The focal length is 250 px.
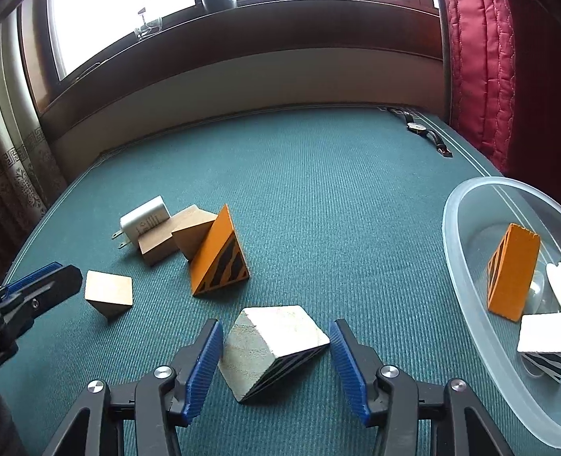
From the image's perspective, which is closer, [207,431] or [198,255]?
[207,431]

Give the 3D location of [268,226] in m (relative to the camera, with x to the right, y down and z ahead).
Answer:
(-0.009, -0.002, 0.191)

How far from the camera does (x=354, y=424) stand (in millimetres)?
83

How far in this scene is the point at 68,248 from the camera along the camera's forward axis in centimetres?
22.3

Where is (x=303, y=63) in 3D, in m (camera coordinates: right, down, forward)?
(0.045, -0.325, 0.400)

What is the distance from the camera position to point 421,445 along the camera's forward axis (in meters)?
0.066

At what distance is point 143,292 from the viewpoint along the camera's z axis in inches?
6.23

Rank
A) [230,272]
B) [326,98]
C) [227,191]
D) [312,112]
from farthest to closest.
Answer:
1. [326,98]
2. [312,112]
3. [227,191]
4. [230,272]

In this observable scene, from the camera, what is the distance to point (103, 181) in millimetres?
351

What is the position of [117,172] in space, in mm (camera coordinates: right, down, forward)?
(-287, -109, 360)

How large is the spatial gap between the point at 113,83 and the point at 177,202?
1.469ft

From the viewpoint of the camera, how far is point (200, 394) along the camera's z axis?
0.071 meters

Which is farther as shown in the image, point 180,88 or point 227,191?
point 180,88

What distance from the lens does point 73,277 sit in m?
0.106

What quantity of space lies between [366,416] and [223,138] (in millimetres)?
377

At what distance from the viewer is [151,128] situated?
48.1 centimetres

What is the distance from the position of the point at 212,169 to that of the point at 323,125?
181 millimetres

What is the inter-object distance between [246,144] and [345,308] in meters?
0.262

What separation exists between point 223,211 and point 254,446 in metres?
0.133

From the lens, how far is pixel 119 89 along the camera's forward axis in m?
0.408

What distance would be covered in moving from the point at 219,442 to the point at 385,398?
0.084 m

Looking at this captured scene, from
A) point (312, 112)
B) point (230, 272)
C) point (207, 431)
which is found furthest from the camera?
point (312, 112)
